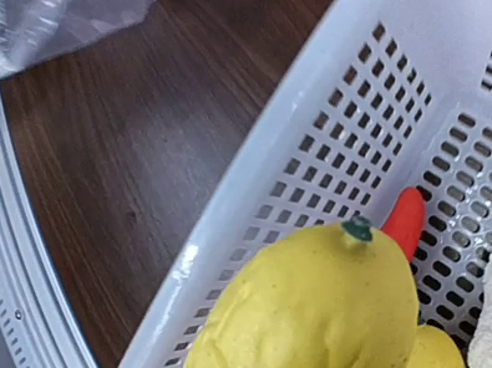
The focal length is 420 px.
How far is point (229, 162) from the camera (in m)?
0.277
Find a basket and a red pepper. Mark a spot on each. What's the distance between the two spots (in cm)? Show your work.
Basket: pixel (481, 69), depth ~ 18.9 cm
Red pepper: pixel (404, 224), depth ~ 20.3 cm
Difference across the image ~ 8.6 cm
Depth difference = 20.3 - 18.9 = 1.4 cm
Distance = sqrt(difference across the image**2 + depth difference**2) = sqrt(8.6**2 + 1.4**2) = 8.7 cm
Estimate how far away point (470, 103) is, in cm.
21.6
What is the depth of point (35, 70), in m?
0.378
